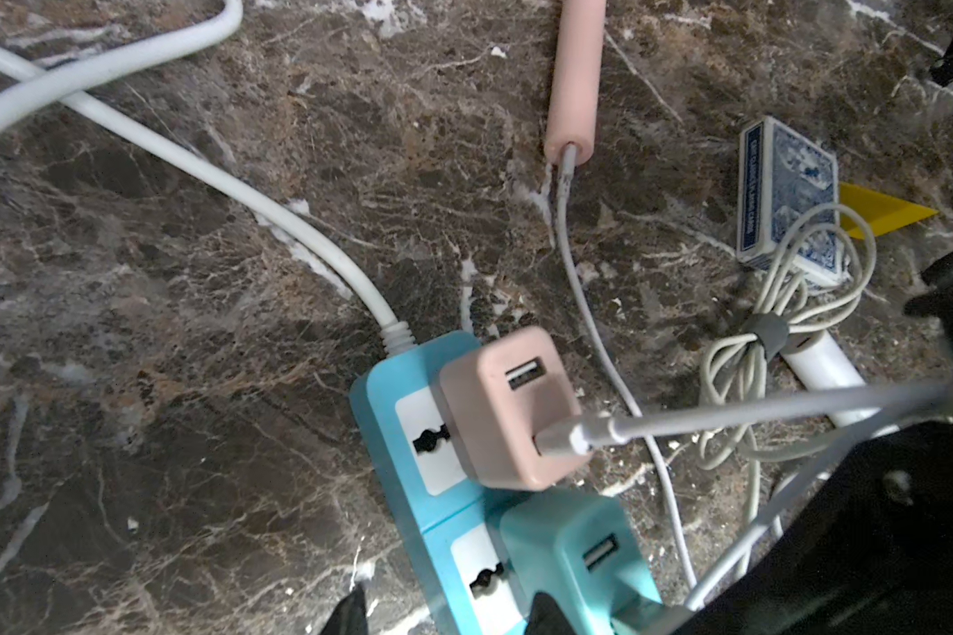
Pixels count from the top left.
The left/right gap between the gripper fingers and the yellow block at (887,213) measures 29.4 centimetres right.
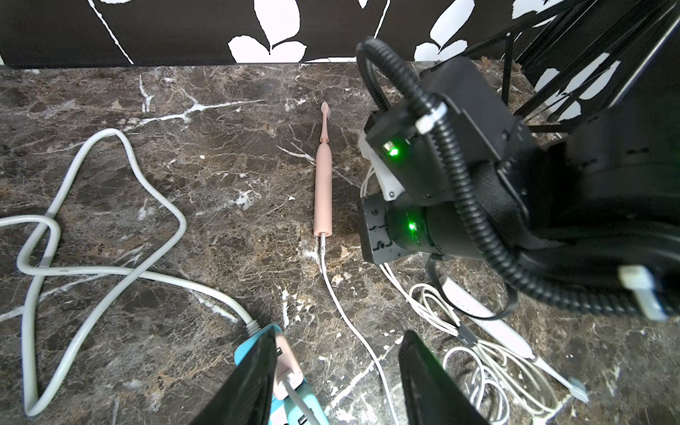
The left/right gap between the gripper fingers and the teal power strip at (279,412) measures 4.8 centimetres left.
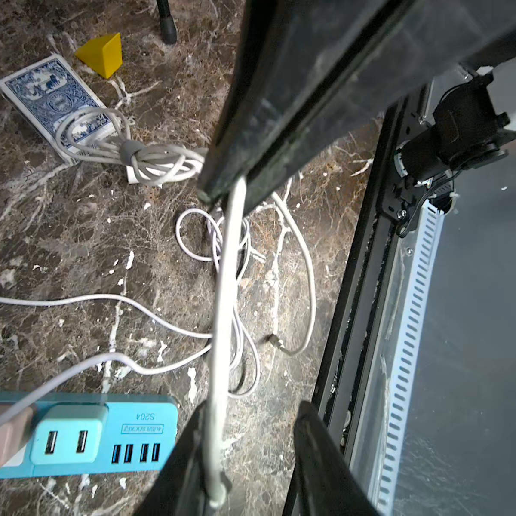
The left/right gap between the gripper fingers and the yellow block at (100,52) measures 15.5 centimetres left.
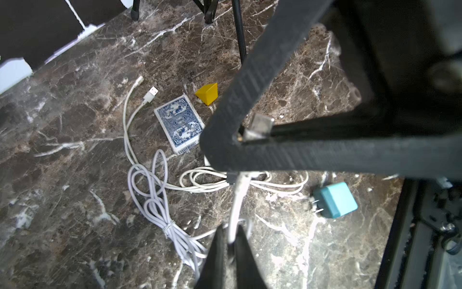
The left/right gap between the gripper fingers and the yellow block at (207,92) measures 3.5 centimetres left.
